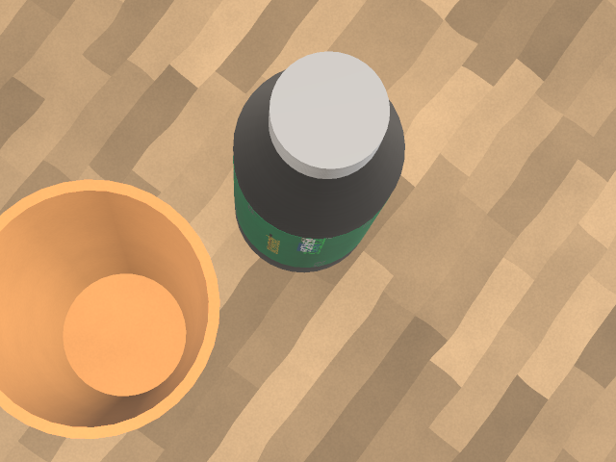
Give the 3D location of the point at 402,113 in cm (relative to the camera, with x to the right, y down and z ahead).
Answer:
(3.4, -4.3, 45.6)

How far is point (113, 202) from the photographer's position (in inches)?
13.75

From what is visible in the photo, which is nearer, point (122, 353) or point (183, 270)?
point (183, 270)

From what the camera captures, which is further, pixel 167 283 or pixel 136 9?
pixel 136 9

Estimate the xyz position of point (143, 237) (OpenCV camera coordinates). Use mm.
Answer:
(-49, 2, 379)

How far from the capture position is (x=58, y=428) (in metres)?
0.329

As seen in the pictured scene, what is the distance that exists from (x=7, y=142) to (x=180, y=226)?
134mm

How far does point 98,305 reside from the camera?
1.430ft

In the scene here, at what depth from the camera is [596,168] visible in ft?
1.499

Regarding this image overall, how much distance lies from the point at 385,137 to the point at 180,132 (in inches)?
5.20

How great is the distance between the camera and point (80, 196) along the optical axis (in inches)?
13.52

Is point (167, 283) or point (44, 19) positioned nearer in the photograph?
point (167, 283)

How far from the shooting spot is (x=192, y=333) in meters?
0.402

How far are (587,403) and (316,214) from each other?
0.154 metres

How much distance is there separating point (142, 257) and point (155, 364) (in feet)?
0.148

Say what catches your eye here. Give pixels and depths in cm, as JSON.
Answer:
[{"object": "cup", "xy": [101, 309], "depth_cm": 43.6}]

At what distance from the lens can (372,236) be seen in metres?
0.449

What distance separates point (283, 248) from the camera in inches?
15.59
